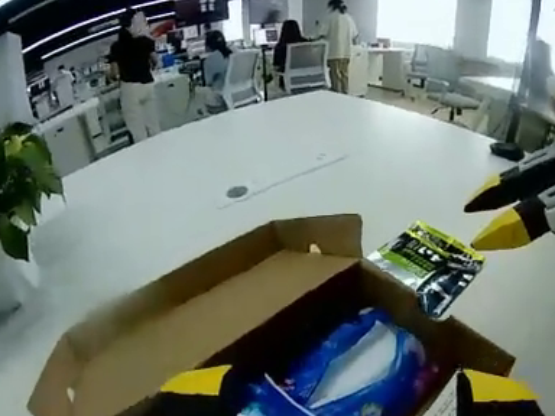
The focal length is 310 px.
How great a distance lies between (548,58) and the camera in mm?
657

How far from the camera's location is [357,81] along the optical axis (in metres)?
3.665

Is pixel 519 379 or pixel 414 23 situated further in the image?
pixel 414 23

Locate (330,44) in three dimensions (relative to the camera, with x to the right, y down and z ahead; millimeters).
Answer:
(480, -1803, 2963)

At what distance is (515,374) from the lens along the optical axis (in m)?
0.194

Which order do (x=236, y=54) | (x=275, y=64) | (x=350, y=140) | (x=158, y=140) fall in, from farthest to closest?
(x=275, y=64)
(x=236, y=54)
(x=158, y=140)
(x=350, y=140)

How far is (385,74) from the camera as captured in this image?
13.619 ft

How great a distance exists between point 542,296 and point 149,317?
0.473 metres

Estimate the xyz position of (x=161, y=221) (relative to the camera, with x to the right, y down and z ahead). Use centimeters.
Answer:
(-20.7, 2.0, 51.1)

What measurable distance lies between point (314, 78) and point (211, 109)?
1.072 m

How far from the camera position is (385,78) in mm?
4182

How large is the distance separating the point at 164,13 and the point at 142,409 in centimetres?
693.5

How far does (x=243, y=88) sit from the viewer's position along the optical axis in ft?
8.561

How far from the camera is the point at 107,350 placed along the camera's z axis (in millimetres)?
274

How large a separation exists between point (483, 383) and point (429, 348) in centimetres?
15.0

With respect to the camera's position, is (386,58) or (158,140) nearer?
(158,140)

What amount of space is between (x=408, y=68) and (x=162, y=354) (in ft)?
15.260

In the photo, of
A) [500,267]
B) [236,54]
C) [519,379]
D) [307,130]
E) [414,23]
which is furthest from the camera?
[414,23]

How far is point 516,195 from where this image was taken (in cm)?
21.9

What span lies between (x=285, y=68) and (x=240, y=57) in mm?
572

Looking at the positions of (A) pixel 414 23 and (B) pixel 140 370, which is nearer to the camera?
(B) pixel 140 370

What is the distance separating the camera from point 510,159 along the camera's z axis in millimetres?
586

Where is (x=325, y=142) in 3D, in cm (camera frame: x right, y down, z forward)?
(11.2, -15.9, 71.6)
